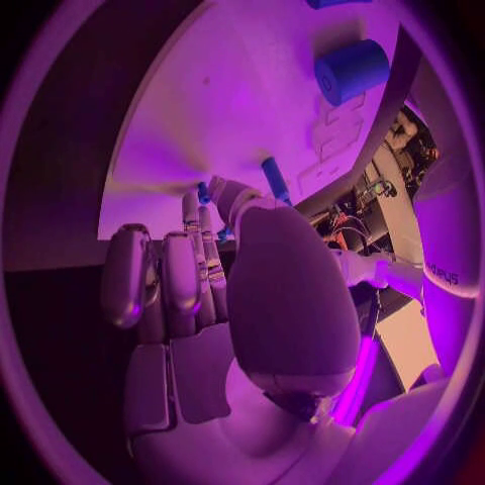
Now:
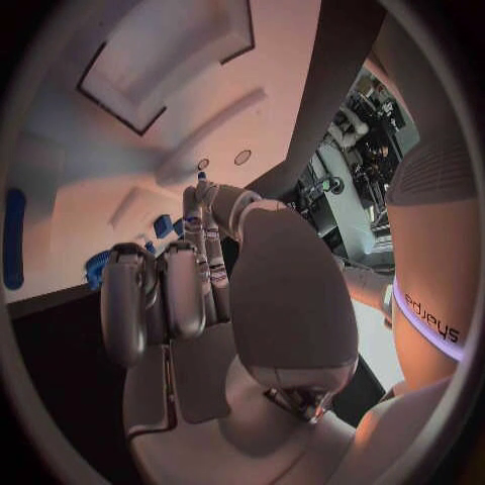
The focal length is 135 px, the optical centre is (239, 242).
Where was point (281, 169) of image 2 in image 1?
[345, 177]
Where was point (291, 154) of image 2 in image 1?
[354, 166]
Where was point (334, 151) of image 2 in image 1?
[387, 152]
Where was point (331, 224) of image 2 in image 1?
[383, 230]
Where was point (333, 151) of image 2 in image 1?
[386, 152]
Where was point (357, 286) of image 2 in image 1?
[398, 279]
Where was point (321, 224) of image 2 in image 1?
[373, 229]
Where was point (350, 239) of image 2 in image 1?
[400, 249]
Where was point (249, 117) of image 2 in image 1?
[342, 153]
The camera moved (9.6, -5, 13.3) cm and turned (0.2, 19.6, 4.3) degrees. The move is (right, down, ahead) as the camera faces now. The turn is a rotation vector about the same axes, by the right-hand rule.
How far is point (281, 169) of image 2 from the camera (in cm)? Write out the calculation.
Same point in image 1: (345, 177)
Lens distortion: too large to triangulate
Depth: about 27.4 cm
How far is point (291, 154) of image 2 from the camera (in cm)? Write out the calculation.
Same point in image 1: (354, 166)
Lens distortion: too large to triangulate
Depth: about 22.9 cm
